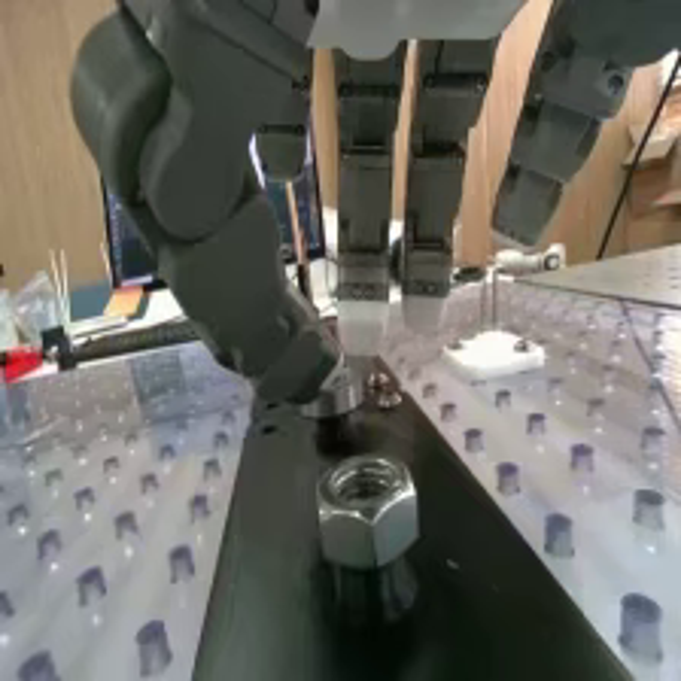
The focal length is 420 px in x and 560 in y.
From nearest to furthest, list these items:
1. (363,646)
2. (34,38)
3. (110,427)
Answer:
(363,646)
(110,427)
(34,38)

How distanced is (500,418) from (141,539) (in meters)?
0.13

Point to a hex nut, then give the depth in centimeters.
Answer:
(369, 515), 7.3 centimeters

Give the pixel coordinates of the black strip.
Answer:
(275,570)

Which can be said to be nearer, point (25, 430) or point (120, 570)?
point (120, 570)

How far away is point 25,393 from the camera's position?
0.34 m

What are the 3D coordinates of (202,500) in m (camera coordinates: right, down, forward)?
(-0.049, 0.042, 0.143)

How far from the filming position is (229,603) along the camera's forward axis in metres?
0.09

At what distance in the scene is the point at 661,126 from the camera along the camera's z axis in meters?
2.72

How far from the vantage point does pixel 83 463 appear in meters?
0.19

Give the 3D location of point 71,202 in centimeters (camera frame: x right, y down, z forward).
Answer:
(-161.4, -60.9, 243.7)

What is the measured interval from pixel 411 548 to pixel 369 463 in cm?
1.9

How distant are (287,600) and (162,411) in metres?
0.18

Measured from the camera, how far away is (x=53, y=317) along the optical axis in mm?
1063

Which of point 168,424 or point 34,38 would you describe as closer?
point 168,424

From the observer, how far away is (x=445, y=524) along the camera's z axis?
0.10 metres

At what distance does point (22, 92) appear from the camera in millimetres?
2363

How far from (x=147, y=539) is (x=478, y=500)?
98 millimetres

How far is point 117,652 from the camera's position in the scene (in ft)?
0.30
